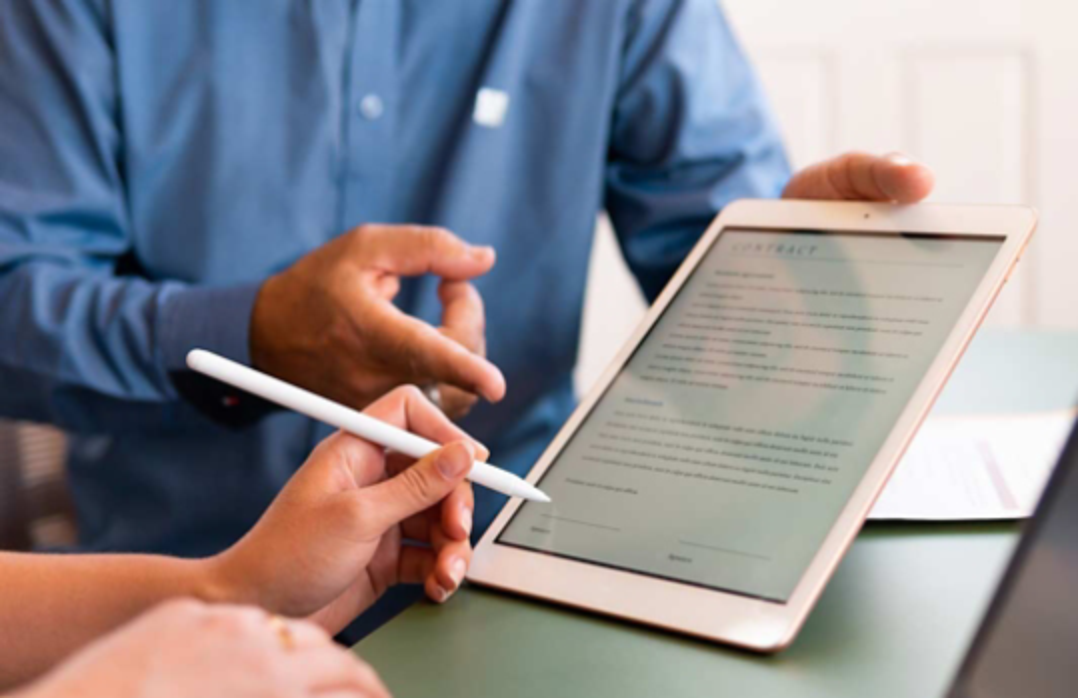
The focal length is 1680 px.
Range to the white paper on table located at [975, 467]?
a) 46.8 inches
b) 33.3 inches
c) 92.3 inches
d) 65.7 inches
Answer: b
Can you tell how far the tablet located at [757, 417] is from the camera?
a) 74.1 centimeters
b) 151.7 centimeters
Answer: a
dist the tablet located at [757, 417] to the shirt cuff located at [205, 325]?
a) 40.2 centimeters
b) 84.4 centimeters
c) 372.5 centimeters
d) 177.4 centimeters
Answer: a
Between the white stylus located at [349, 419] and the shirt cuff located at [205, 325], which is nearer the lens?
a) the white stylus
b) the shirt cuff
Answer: a
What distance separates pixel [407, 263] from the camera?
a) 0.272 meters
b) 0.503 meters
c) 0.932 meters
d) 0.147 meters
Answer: c
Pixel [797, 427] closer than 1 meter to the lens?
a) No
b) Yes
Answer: b
